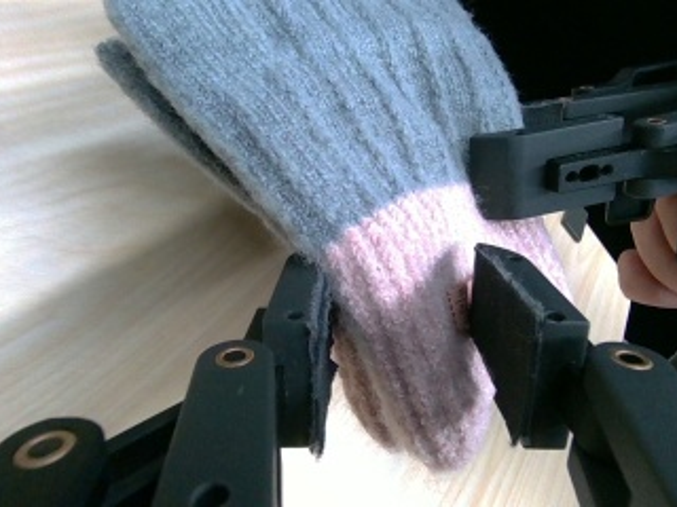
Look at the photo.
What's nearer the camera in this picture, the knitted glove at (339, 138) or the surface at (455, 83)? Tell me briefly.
The knitted glove at (339, 138), it seems.
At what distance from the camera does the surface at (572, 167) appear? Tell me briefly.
Roughly 12 centimeters.
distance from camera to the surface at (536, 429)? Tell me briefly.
The depth is 8 centimeters.
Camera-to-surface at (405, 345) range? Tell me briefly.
The depth is 12 centimeters.
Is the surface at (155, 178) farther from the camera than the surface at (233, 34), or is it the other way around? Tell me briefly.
The surface at (155, 178) is the more distant one.
